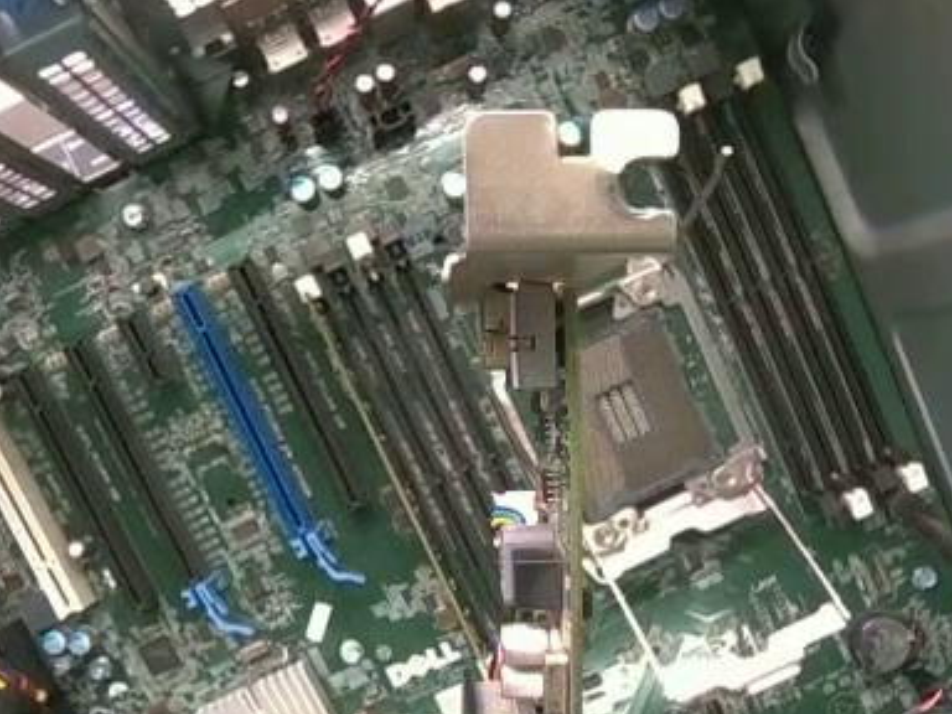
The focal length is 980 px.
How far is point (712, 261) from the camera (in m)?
0.329
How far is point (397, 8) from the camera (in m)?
0.295
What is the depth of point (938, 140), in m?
0.259
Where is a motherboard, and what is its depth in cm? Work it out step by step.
Location: (221, 452)
Opposite edges: (42, 656), (840, 244)
Apparent size = √((840 - 42)² + (656 - 244)²) = 898 px
Actual size ≈ 30.7 cm
Distance from the camera = focal length · actual size / apparent size = 980 · 30.7 / 898 = 33.5 cm
